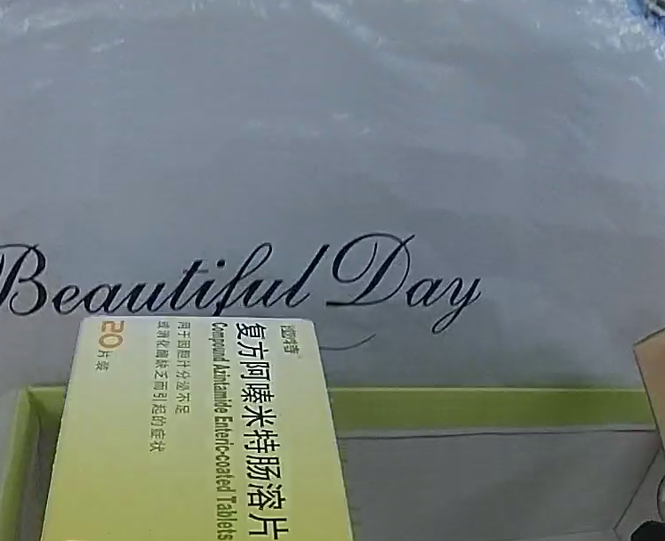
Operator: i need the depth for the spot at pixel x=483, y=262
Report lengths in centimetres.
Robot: about 22.7 centimetres
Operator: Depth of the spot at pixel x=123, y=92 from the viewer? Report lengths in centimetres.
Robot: about 17.6 centimetres
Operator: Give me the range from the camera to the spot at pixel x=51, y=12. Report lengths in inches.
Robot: about 6.4 inches
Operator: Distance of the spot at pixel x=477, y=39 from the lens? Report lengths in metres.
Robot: about 0.195 metres
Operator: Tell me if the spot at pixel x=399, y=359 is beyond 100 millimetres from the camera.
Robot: yes
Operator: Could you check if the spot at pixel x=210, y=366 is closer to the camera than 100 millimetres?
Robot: no
